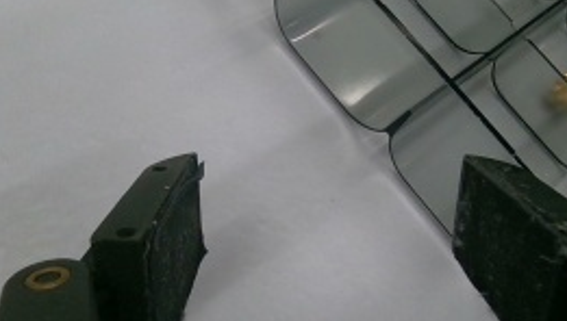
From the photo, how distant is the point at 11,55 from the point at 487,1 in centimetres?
18.4

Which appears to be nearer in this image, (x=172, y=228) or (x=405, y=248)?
(x=172, y=228)

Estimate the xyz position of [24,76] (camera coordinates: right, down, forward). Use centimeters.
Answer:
(-7.8, -2.5, 14.3)

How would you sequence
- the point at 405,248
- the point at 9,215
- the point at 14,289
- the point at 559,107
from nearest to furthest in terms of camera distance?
the point at 14,289, the point at 9,215, the point at 405,248, the point at 559,107

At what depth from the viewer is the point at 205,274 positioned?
0.13 metres

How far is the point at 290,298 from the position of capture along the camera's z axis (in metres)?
0.13

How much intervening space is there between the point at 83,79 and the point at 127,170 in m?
0.03

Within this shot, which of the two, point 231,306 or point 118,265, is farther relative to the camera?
point 231,306

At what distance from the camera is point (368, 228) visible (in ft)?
0.48

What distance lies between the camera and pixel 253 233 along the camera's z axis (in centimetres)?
13.8

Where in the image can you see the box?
[518, 42]

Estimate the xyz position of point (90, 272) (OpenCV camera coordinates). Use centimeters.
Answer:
(-2.9, 1.7, 7.1)

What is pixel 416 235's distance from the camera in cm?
15.0

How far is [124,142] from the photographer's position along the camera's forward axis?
0.463ft

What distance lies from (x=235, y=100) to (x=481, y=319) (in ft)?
0.34

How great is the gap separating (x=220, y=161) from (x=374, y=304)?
6.3 centimetres

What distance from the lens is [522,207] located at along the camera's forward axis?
0.258 feet

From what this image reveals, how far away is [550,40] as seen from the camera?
0.20m
